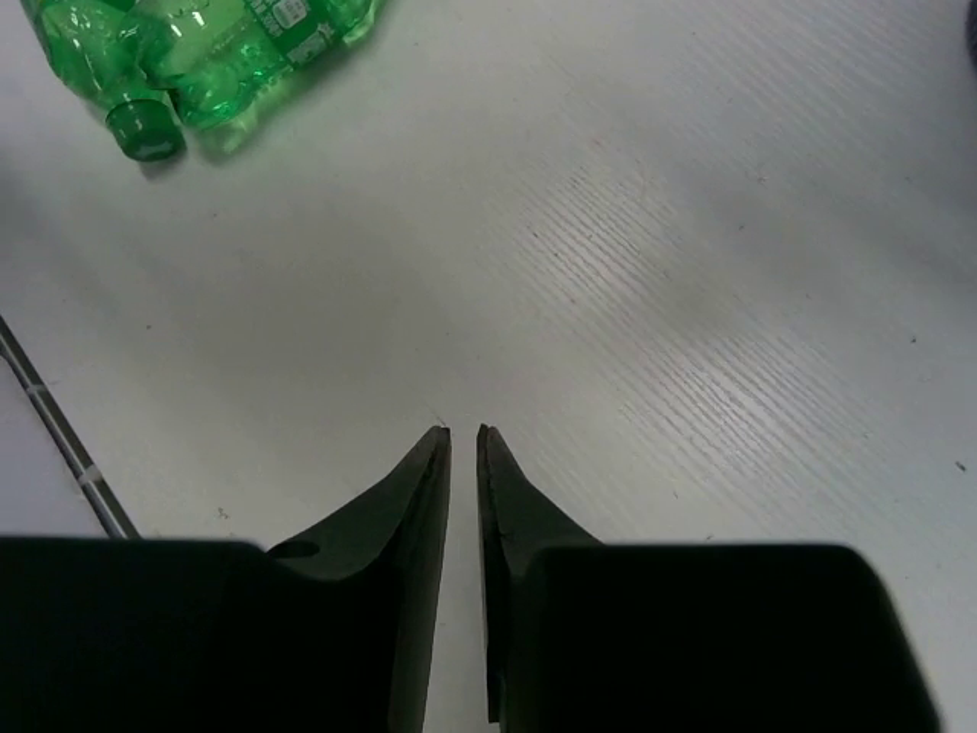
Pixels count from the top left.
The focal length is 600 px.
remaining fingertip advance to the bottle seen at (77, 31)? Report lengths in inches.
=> 9.3 inches in the pointing direction.
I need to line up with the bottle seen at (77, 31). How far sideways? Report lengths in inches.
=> Estimate: 7.9 inches left.
